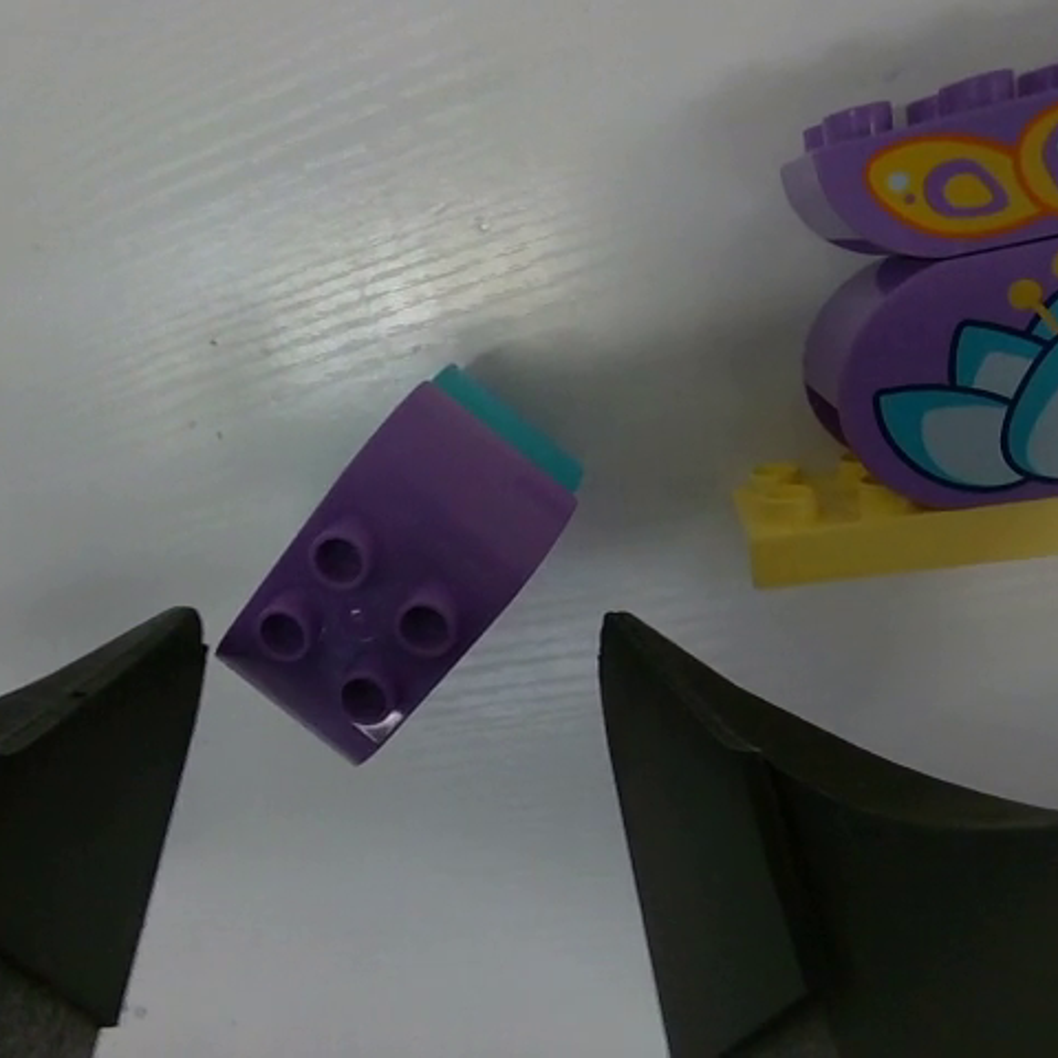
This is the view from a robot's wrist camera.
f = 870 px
How far apart, point to point, are the thin yellow plate @ (876,530) and the purple brick @ (389,585)? Answer: 0.078 m
From end to end, how long is the purple brick? Answer: 0.064 m
Report the depth value at the purple brick. Answer: 0.129 m
Would the purple brick go between two walls 0.07 m apart? Answer: Yes
What's the z-distance of the thin yellow plate from the camera? Answer: 0.138 m
